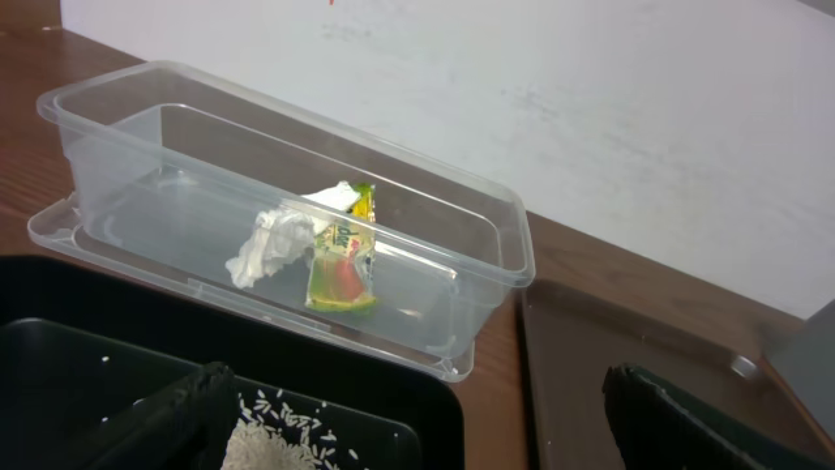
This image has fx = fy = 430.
### Lateral shift needed to align the end effector with the white tissue @ 285,230? Report lengths in millimetres. Roughly is fine. Leave out the unit. Use signs: + is right.
-84

### How far forward of the tool tip is the white tissue @ 285,230, along the tool axis? Report lengths in millimetres. Roughly is fine. Leave out the unit.
169

